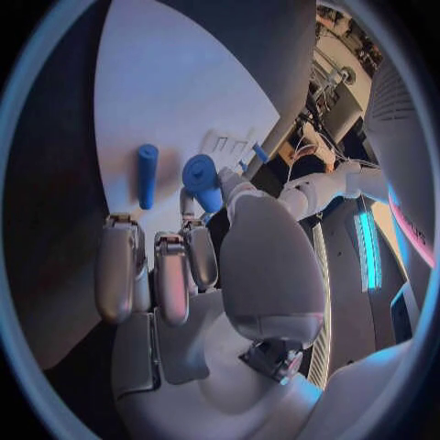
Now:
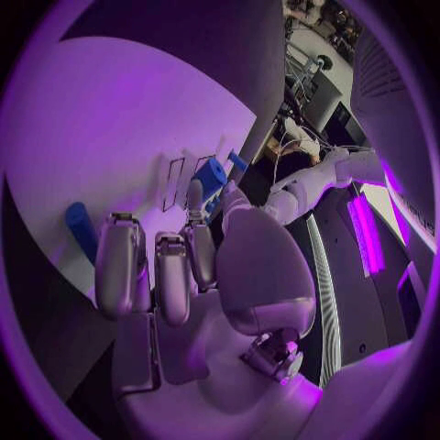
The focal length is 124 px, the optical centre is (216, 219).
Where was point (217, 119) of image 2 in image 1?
[252, 113]
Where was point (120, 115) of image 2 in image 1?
[196, 90]
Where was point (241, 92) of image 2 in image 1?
[272, 94]
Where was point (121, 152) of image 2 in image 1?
[187, 118]
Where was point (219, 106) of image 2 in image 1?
[255, 103]
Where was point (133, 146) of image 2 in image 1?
[196, 116]
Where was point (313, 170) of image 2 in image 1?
[326, 177]
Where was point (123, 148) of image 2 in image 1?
[189, 116]
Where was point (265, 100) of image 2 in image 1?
[289, 103]
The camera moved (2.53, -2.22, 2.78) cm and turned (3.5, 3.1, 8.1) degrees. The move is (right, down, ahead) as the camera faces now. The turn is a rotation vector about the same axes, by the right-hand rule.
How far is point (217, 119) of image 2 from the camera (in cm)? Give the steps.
Match in image 1: (252, 113)
Lens distortion: too large to triangulate
Depth: about 13.7 cm
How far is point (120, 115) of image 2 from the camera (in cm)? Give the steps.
Match in image 1: (196, 90)
Lens distortion: too large to triangulate
Depth: about 4.9 cm
